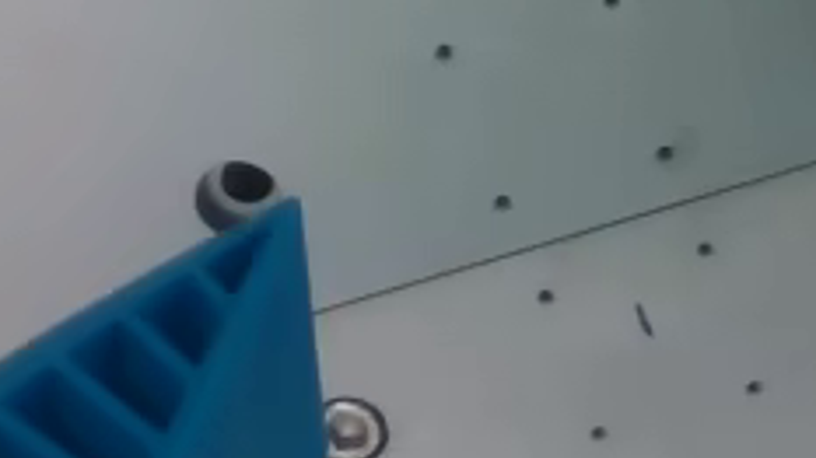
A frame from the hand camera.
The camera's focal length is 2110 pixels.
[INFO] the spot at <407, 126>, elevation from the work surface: 0.0 centimetres
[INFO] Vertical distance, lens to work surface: 40.0 centimetres
